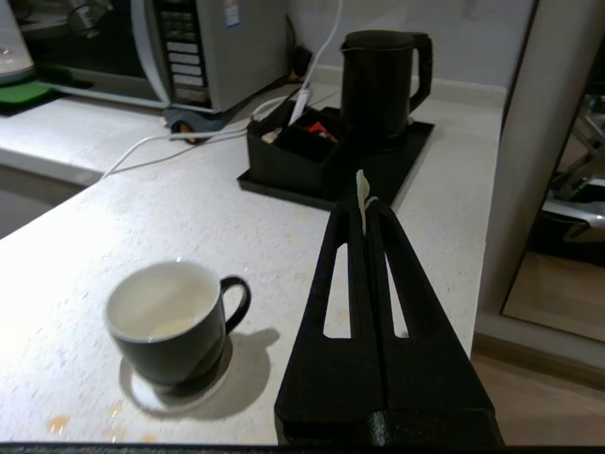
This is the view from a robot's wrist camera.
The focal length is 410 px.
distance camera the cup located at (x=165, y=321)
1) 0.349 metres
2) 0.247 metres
1) 0.349 metres
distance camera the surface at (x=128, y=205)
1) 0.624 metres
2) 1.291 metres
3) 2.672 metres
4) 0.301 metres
1) 0.624 metres
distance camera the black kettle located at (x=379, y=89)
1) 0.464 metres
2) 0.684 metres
2) 0.684 metres
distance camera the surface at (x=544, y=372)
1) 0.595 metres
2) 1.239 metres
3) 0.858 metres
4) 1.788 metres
2) 1.239 metres
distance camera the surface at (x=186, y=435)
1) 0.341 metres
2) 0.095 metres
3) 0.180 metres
1) 0.341 metres
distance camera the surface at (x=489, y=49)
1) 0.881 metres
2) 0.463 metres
1) 0.881 metres
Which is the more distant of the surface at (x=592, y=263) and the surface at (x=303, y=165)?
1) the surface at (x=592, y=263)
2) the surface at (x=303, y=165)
1) the surface at (x=592, y=263)
